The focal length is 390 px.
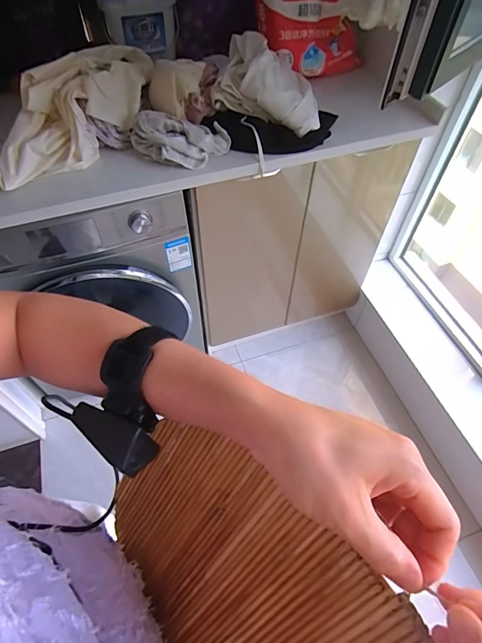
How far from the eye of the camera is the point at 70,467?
4.517 ft

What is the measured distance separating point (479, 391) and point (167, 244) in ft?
3.746

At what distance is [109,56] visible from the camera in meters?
0.849

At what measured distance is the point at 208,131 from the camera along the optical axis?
83.0 cm

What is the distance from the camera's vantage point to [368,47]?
1.060 m

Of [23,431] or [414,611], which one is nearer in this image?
[414,611]

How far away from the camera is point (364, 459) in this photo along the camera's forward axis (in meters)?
0.226

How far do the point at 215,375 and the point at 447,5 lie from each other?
619 millimetres

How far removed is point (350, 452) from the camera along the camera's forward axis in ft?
0.740

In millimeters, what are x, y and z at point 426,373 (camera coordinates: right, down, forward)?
(687, 190, 1483)

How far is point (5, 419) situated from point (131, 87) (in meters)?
1.081

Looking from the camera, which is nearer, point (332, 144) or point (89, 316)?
point (89, 316)

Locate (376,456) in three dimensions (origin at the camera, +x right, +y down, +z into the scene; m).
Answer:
(0.076, 0.076, 0.227)

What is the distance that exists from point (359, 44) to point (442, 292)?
0.948 meters

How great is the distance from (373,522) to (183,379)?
139 mm

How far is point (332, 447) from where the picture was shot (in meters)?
0.226

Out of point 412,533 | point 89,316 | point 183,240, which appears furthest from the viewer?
point 183,240

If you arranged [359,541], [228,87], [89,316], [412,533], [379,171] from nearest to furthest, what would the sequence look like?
[359,541]
[412,533]
[89,316]
[228,87]
[379,171]

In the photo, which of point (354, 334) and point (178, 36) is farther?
point (354, 334)

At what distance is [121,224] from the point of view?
0.883 meters

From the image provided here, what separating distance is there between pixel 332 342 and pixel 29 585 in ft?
5.026

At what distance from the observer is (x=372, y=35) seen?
1.042 meters

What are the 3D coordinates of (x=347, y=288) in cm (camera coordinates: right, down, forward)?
(42.6, -13.8, 157.8)
